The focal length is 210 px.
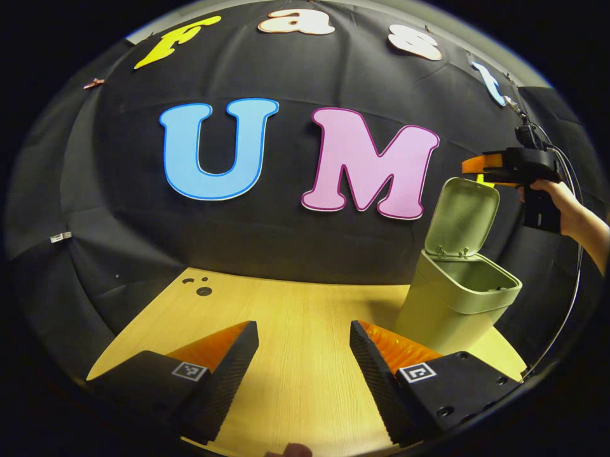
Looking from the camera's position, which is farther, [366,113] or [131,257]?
[131,257]

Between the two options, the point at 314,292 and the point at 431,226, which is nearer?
the point at 431,226

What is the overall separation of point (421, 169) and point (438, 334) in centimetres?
46.9

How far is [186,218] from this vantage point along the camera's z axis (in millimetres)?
533

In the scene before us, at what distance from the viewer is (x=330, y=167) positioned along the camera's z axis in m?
0.483

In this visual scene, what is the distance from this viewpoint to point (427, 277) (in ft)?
1.063

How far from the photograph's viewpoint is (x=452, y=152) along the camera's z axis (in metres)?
0.453

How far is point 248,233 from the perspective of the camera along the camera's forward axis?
56.4cm

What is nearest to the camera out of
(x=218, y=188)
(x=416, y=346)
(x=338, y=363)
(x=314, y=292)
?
(x=416, y=346)

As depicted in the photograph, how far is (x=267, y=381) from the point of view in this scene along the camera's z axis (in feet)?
0.947

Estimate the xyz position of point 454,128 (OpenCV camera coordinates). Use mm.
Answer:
(451, -348, 419)

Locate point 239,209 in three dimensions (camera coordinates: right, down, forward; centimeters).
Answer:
(-17.6, -6.0, 52.8)

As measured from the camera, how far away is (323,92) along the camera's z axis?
399 millimetres

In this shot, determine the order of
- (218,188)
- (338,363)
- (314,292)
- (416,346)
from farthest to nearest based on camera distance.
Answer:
(314,292)
(218,188)
(338,363)
(416,346)

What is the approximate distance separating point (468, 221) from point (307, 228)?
0.425 meters

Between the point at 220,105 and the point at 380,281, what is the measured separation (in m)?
0.791

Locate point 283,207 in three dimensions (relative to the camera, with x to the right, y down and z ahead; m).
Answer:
(-0.058, -0.062, 0.530)

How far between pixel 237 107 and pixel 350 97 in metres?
0.283

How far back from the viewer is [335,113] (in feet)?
1.392

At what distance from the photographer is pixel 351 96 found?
0.404 m

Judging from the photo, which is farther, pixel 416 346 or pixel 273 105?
pixel 273 105

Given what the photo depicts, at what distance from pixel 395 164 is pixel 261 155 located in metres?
0.347

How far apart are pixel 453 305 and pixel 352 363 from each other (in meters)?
0.271
